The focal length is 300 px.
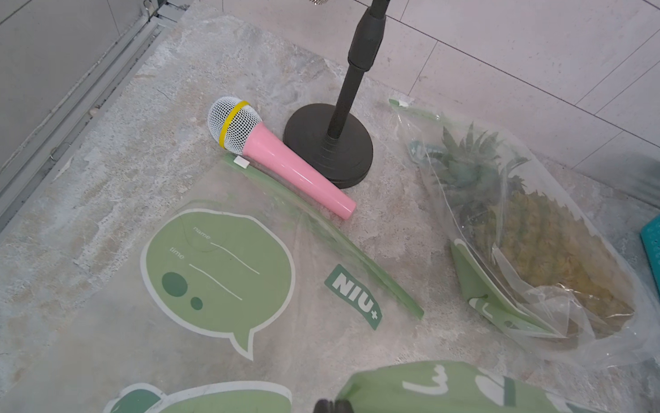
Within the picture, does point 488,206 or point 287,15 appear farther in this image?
point 287,15

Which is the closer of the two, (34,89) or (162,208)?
(162,208)

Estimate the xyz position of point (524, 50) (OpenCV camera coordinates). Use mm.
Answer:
(266, -196, 426)

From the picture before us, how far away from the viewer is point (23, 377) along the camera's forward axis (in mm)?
201

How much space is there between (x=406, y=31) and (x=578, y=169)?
1.253 ft

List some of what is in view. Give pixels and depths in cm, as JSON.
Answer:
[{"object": "empty bag", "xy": [216, 280], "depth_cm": 26.3}, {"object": "pink microphone", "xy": [286, 164], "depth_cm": 32.0}, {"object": "stand", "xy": [328, 144], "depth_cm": 36.1}]

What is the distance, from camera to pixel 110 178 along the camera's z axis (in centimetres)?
29.1

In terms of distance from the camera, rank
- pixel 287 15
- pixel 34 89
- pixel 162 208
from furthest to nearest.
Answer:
1. pixel 287 15
2. pixel 34 89
3. pixel 162 208

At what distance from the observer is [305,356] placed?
251 mm

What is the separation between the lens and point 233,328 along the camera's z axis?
248mm

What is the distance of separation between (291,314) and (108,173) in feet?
0.699

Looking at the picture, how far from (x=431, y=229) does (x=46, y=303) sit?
0.368 metres

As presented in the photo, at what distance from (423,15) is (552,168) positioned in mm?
305

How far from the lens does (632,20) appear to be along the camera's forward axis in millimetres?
378

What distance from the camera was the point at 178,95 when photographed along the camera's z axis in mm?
359

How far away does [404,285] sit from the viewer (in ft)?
1.034

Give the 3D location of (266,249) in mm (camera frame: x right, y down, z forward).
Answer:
(-62, 41, 290)

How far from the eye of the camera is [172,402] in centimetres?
21.3
